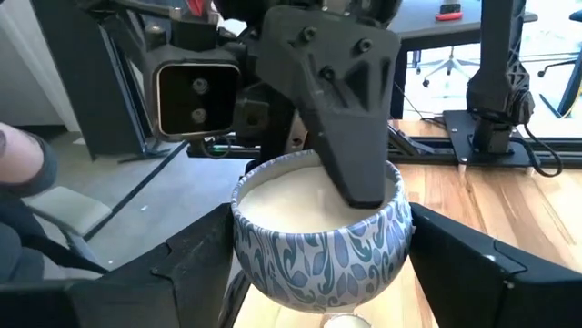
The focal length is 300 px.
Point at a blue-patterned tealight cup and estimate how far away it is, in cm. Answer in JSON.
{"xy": [322, 271], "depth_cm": 7.9}
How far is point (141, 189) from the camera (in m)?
2.163
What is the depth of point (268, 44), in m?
0.120
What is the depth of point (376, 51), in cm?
12.6
